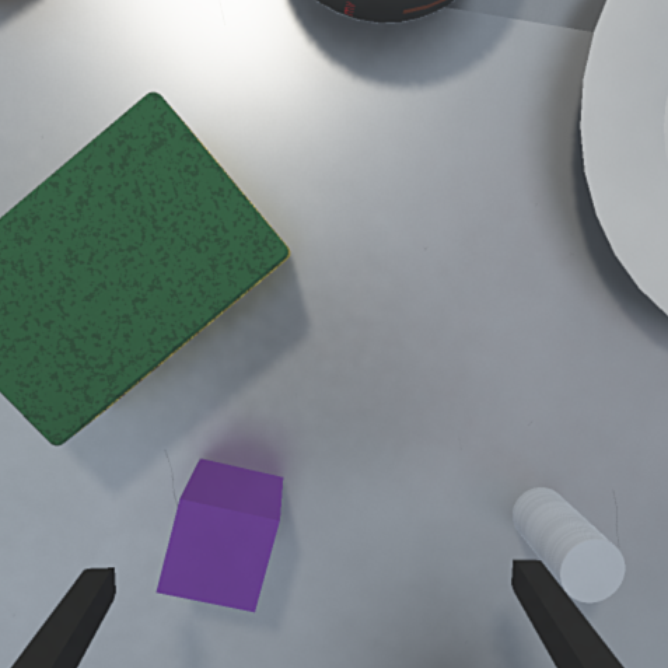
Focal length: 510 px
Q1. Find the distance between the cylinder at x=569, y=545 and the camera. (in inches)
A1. 6.6 in

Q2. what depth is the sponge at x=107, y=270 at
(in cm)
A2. 14.6 cm

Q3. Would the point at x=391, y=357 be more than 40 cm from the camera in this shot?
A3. no

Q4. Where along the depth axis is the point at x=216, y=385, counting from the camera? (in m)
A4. 0.190 m

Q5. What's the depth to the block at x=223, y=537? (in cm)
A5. 16.4 cm

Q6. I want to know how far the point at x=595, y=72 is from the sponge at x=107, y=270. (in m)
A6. 0.170 m

